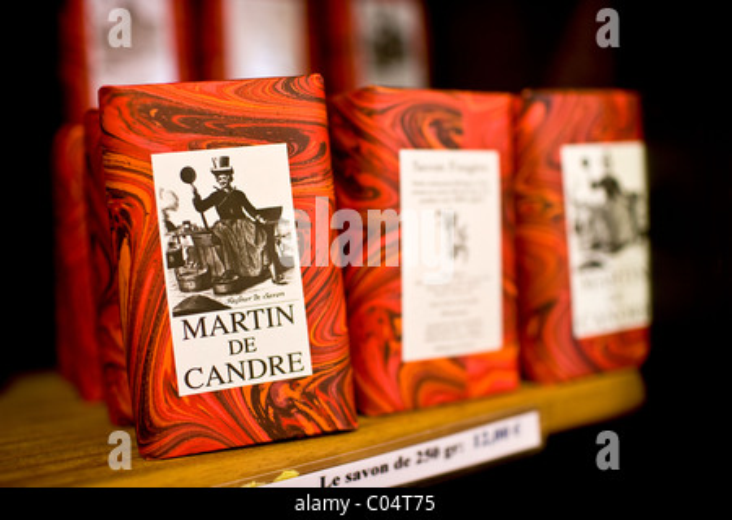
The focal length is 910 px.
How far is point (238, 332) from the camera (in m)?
0.25
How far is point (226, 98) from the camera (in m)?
0.25
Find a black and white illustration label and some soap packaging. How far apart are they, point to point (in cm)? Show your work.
Black and white illustration label: pixel (231, 268), depth ≈ 24.9 cm
Soap packaging: pixel (226, 264), depth ≈ 24.9 cm
Gap in the image plane ≈ 0.2 cm
Depth gap = 24.9 − 24.9 = 0.0 cm
Straight-line distance = √(gap in the image plane² + depth gap²) = √(0.2² + 0.0²) = 0.2 cm
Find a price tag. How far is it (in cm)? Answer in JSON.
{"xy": [430, 457], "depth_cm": 26.7}
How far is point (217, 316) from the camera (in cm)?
24.8
